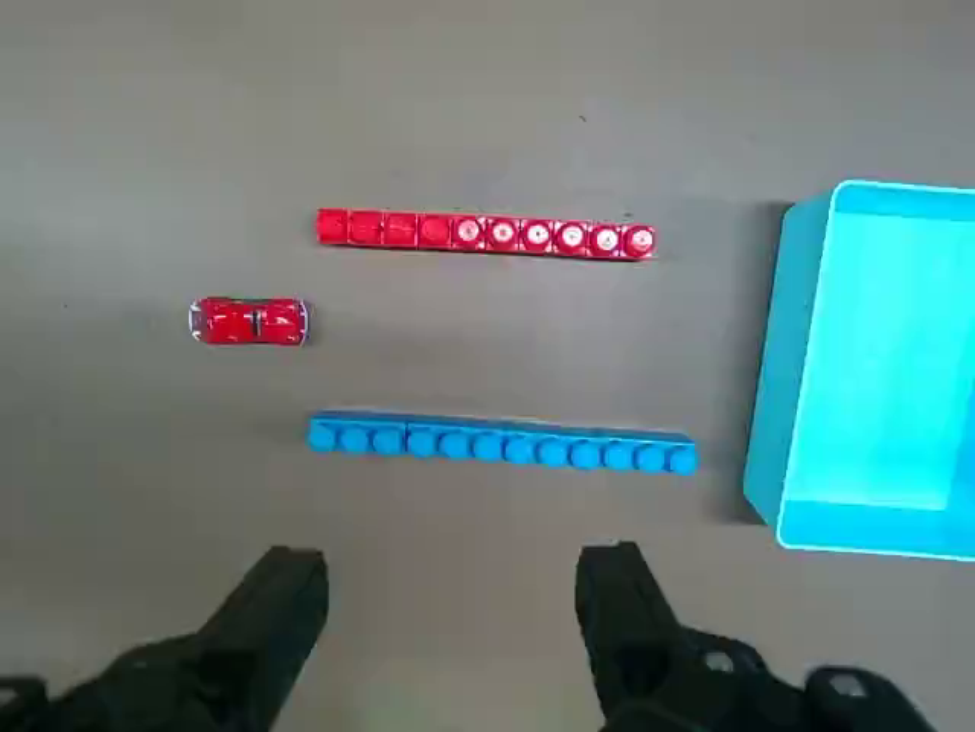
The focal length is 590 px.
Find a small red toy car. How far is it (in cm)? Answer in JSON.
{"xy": [249, 322], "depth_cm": 56.1}
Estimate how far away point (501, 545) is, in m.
0.63
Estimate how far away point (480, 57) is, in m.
0.55
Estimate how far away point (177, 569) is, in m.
0.64
